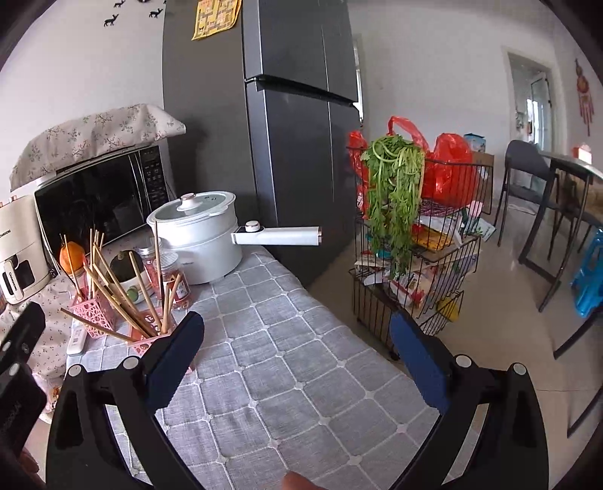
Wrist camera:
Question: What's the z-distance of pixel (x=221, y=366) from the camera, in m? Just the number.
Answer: 0.328

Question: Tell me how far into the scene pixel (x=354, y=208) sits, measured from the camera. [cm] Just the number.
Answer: 127.9

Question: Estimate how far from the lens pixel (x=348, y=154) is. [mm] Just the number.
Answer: 1074

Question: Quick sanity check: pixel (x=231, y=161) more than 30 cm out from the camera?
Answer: yes

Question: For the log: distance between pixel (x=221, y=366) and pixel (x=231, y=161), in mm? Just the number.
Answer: 608

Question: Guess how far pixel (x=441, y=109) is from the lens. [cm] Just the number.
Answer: 179.6

